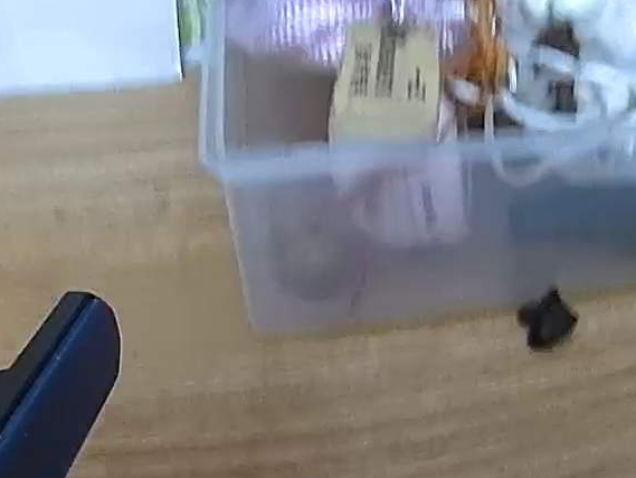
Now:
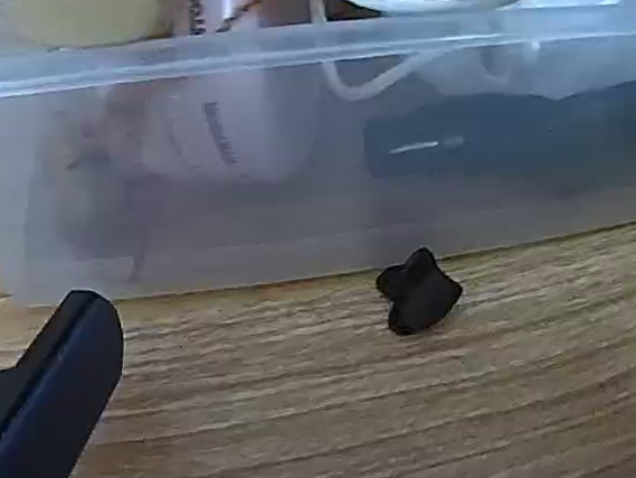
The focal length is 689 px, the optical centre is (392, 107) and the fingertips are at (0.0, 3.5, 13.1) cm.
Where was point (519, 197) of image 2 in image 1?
[614, 253]
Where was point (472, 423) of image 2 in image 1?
[589, 407]
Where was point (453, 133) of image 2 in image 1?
[571, 208]
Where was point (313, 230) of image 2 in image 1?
[473, 278]
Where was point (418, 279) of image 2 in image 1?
[548, 309]
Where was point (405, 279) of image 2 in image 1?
[540, 310]
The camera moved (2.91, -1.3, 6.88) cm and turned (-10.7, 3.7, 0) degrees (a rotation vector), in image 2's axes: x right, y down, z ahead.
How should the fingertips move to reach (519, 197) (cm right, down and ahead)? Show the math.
Match in image 1: (614, 253)
Lens distortion: too large to triangulate
Depth ≈ 14.1 cm
Right of the camera = (x - centre x) × depth / focal length = (519 - 392) × 14.1 / 689 = 2.6 cm
Down from the camera = (y - centre y) × depth / focal length = (197 - 107) × 14.1 / 689 = 1.8 cm
From the fingertips = (right, down, depth) - fingertips = (2.6, 1.8, 14.1) - (0.0, 3.5, 13.1) = (2.6, -1.7, 1.0) cm
Between the fingers? maybe
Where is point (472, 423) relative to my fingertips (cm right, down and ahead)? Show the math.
Match in image 1: (589, 407)
Lens distortion: significant, but it mostly cancels in the depth
Without the rotation = (589, 407) rotated by (10.7, -3.7, 0) degrees = (531, 261)
Parallax in y = 261 - 423 = -162 px
Pixels from centre = 261 - 107 = 154 px
Depth = (focal length × move down - pixels from centre × move ahead) / parallax = (689 × (-1.3) - 154 × 6.88) / (-162) = (-895.7 - 1059.52) / (-162) = -1955.22 / (-162) = 12.1 cm
Right of the camera ≈ 1.5 cm
Down from the camera ≈ 6.0 cm
From the fingertips = (right, down, depth) - fingertips = (1.5, 6.0, 12.1) - (0.0, 3.5, 13.1) = (1.5, 2.5, -1.0) cm
Between the fingers? no
